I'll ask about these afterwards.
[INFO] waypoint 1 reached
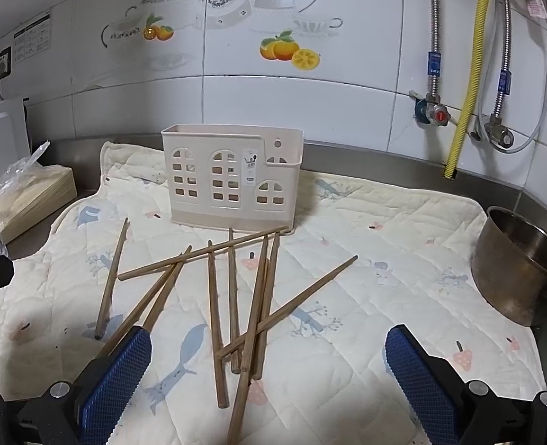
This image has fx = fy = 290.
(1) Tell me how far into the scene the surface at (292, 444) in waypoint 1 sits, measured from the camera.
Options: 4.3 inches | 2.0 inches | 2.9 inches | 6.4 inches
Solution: 6.4 inches
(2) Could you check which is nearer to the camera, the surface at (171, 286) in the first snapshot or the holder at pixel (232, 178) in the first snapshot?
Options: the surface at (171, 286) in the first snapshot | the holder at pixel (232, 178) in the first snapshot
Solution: the surface at (171, 286) in the first snapshot
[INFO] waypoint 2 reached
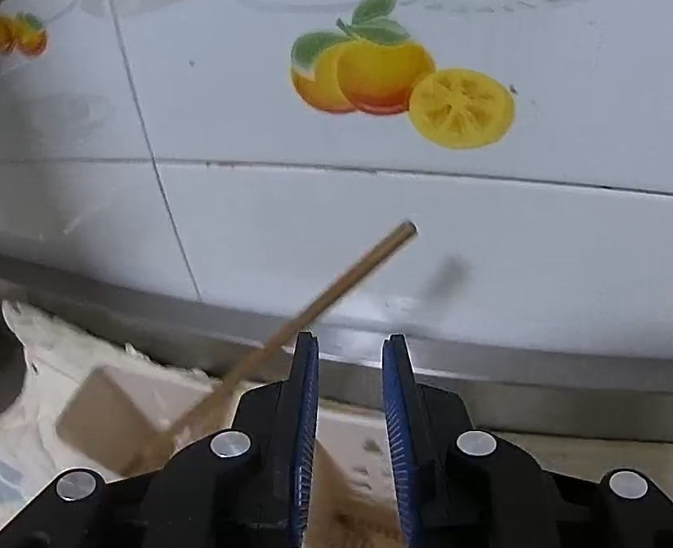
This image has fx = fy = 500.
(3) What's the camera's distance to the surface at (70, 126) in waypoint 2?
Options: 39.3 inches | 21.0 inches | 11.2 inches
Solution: 11.2 inches
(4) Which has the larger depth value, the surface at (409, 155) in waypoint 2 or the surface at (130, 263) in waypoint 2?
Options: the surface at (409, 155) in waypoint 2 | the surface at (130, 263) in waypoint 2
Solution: the surface at (130, 263) in waypoint 2
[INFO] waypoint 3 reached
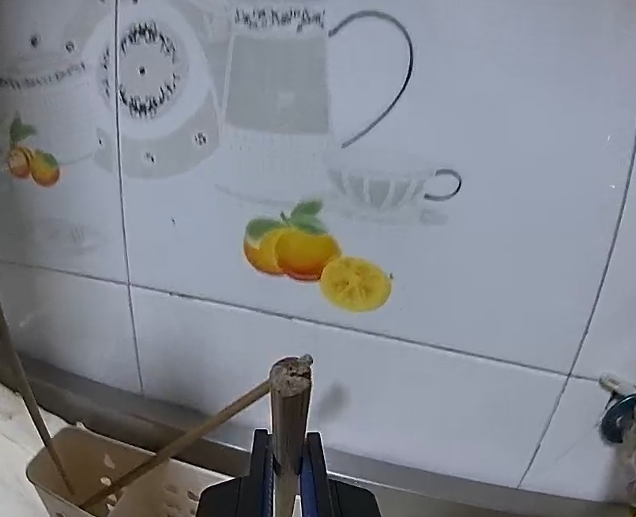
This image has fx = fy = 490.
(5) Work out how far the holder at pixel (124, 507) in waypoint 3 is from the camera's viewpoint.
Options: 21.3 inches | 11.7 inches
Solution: 11.7 inches
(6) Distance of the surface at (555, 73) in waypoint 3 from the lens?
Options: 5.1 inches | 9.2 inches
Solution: 9.2 inches
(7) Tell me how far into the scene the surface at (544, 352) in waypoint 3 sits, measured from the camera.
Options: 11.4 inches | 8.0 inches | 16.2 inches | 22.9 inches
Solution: 11.4 inches
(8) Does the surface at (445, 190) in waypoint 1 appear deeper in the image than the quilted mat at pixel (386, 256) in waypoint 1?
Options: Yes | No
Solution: Yes
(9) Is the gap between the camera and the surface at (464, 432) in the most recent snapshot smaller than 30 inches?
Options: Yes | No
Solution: Yes
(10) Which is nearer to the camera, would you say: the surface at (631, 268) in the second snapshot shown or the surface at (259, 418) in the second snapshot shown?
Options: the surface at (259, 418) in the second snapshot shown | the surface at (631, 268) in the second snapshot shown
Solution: the surface at (259, 418) in the second snapshot shown
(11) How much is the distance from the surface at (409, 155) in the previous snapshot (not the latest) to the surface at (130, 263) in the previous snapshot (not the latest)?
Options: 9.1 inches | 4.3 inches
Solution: 9.1 inches
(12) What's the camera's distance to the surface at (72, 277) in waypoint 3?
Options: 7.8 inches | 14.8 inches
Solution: 14.8 inches
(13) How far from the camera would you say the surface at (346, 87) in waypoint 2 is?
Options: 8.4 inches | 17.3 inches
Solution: 8.4 inches
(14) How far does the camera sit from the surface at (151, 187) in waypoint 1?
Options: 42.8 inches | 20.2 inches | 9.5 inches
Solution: 20.2 inches
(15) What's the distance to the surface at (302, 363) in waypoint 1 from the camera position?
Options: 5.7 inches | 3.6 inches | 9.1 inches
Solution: 9.1 inches
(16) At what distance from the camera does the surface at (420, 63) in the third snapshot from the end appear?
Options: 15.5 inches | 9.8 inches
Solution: 15.5 inches
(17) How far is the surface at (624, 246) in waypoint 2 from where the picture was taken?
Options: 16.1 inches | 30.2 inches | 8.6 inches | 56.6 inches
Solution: 8.6 inches
